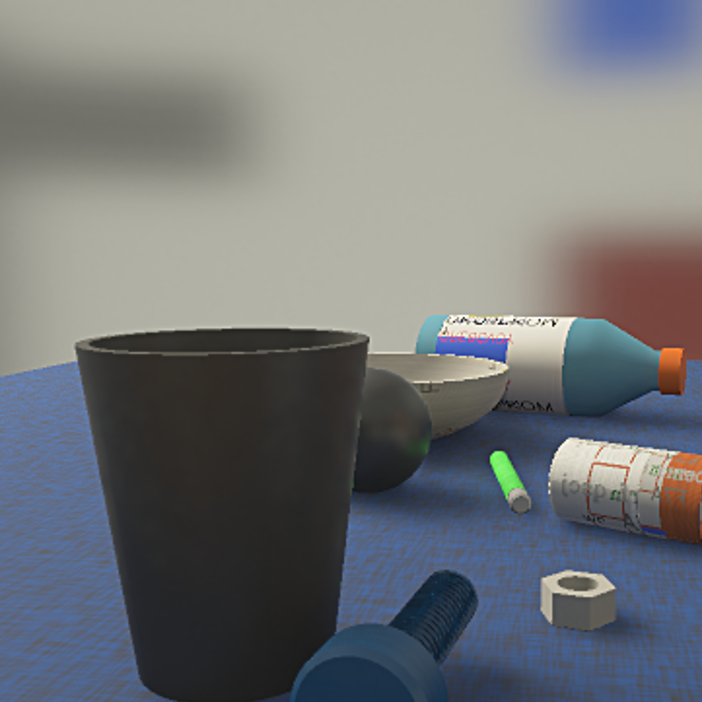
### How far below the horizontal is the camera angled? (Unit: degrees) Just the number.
6

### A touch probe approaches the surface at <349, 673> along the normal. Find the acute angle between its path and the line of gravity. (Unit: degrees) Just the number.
90

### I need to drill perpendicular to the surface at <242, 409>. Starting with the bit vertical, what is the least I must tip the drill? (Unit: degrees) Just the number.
83

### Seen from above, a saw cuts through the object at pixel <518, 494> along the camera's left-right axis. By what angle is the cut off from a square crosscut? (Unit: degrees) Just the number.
3

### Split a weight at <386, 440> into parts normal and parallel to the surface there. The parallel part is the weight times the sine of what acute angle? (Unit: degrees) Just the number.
89

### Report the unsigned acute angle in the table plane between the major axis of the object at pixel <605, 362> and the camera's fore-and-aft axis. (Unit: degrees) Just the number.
61

